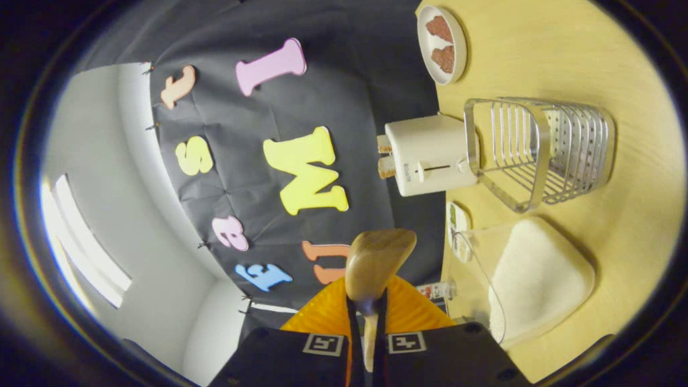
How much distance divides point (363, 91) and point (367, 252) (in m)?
0.633

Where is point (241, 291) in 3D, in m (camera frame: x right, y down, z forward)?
(-0.659, 0.697, 1.124)

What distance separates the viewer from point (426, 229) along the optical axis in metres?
0.787

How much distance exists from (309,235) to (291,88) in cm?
67.2

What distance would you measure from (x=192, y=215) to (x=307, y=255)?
0.785 meters

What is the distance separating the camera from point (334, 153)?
2.395 ft

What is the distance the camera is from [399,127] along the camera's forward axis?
1.328ft

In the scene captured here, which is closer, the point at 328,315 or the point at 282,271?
the point at 328,315

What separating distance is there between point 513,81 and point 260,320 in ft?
5.486

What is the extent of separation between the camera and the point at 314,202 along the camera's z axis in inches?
33.57

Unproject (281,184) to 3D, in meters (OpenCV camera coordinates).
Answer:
(-0.256, -0.042, 0.861)

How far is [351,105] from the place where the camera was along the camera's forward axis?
627mm

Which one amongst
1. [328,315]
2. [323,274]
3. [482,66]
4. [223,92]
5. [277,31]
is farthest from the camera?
[323,274]

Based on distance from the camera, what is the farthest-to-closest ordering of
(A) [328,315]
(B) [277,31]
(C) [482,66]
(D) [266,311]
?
(D) [266,311], (B) [277,31], (C) [482,66], (A) [328,315]

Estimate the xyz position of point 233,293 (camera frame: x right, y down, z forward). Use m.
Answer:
(-0.751, 0.757, 1.158)

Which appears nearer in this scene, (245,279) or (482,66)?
(482,66)

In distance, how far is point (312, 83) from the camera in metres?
0.611

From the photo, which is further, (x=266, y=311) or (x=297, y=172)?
(x=266, y=311)

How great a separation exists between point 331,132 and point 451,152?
462 millimetres

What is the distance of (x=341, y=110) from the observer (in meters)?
0.643

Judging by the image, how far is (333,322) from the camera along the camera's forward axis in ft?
0.270

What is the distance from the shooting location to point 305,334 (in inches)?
2.61

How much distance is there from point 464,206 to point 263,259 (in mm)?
964
